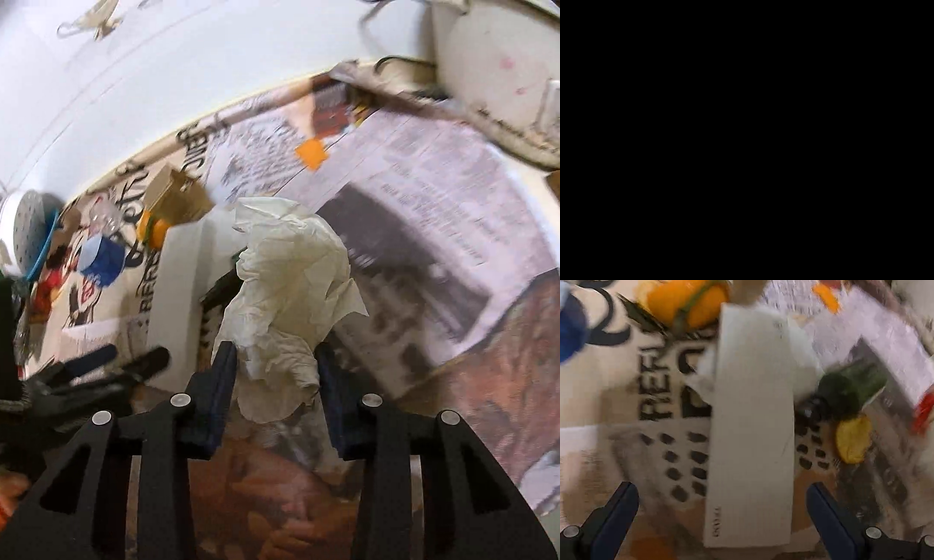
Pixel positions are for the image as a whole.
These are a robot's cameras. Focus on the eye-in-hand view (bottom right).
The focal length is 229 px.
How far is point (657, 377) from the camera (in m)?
0.15
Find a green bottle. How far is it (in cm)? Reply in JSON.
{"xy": [851, 385], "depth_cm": 14.3}
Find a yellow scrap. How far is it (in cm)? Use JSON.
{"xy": [853, 440], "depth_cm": 16.0}
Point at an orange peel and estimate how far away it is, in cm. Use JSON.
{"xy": [684, 296], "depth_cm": 13.7}
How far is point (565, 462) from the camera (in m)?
0.12
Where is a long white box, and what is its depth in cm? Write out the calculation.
Position in the image: (751, 429)
Edges: (711, 425), (794, 430)
Size in pixels = sqrt((794 - 711)^2 + (430 - 425)^2) = 83 px
Actual size ≈ 5.0 cm
Depth = focal length * actual size / size in pixels = 229 * 5.0 / 83 = 13.8 cm
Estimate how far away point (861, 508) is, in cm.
15.0
